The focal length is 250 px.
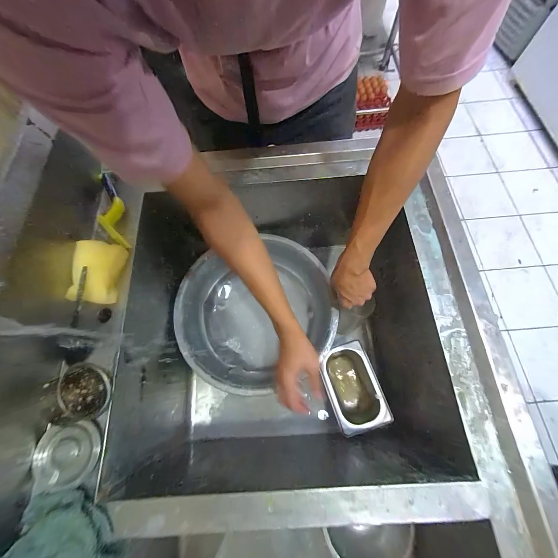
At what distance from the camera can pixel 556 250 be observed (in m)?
1.491

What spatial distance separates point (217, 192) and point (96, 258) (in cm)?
23.2

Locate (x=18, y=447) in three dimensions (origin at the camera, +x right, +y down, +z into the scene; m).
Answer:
(-0.335, 0.216, 0.319)

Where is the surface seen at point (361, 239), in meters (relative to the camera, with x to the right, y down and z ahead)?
(0.138, -0.066, 0.412)

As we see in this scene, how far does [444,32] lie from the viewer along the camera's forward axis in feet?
0.727

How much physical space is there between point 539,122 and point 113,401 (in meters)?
2.671

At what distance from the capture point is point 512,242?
1432 millimetres

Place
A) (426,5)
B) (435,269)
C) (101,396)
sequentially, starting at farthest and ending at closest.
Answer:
(435,269)
(101,396)
(426,5)

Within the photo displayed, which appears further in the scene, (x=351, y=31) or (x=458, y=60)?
(x=351, y=31)

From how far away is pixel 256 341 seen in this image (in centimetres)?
69.2

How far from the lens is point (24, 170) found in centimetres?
35.4

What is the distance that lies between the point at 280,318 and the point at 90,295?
12.00 inches

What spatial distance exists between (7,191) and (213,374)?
17.69 inches

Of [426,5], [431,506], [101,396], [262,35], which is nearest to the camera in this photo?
[426,5]

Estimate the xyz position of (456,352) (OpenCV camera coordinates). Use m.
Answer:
(0.264, 0.109, 0.369)

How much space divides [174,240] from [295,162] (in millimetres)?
330

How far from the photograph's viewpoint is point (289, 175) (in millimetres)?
519

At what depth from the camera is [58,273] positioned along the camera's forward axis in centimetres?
39.2

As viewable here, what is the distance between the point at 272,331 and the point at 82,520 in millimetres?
474

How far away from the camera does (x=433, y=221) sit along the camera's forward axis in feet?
1.453

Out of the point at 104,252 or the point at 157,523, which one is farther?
the point at 104,252

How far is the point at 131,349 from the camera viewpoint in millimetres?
433

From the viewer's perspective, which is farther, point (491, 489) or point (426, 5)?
point (491, 489)
